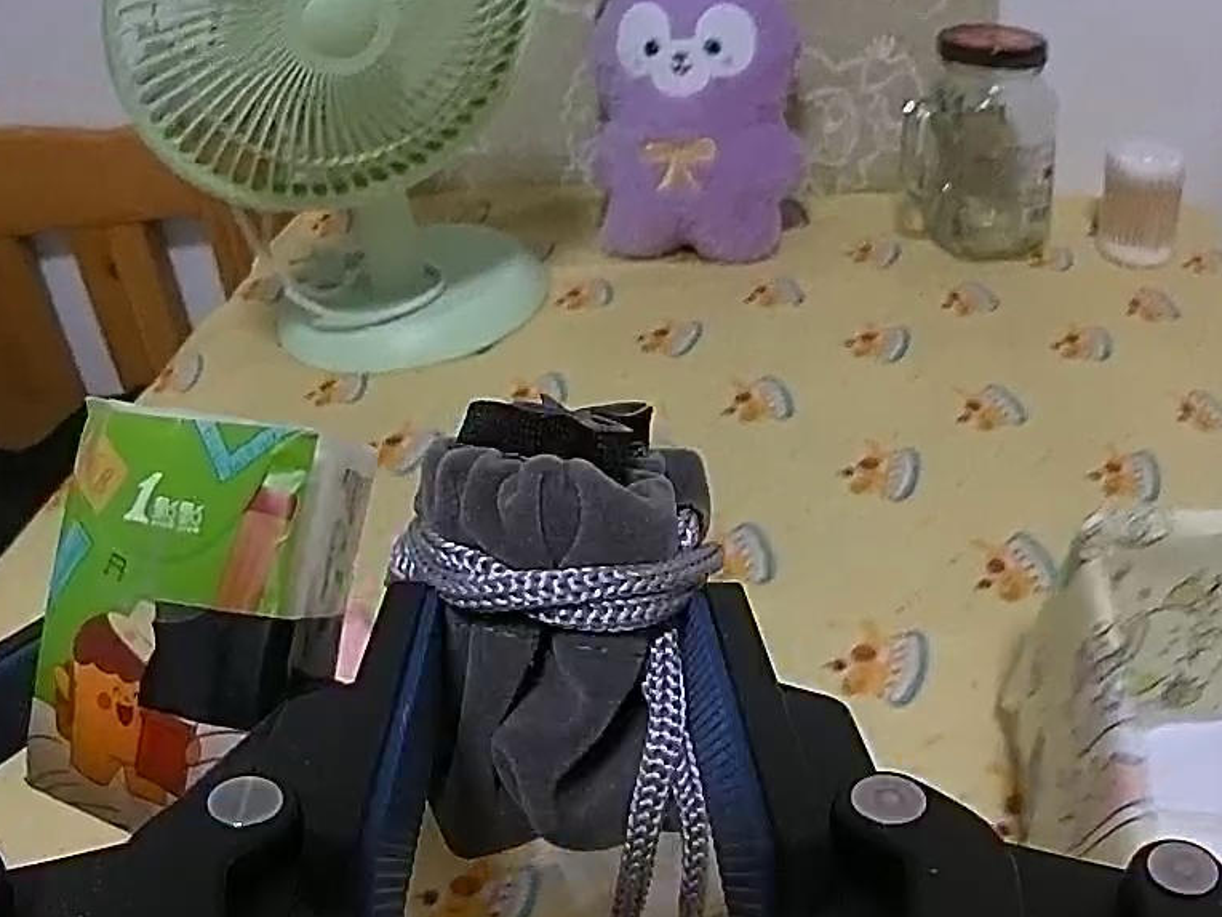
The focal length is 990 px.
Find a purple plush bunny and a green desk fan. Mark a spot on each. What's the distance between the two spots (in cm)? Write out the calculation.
Purple plush bunny: pixel (694, 117), depth: about 59.2 cm
Green desk fan: pixel (331, 69), depth: about 43.0 cm
Difference in the image plane: about 18.8 cm
Depth difference = 59.2 - 43.0 = 16.2 cm
Distance = sqrt(difference in the image plane^2 + depth difference^2) = sqrt(18.8^2 + 16.2^2) = 24.8 cm
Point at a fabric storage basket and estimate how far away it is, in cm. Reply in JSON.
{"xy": [1179, 613], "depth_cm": 24.3}
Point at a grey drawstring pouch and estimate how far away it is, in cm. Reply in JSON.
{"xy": [555, 629], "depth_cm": 11.4}
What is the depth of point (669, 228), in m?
0.626
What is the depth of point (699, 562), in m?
0.117
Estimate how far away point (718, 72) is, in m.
0.587
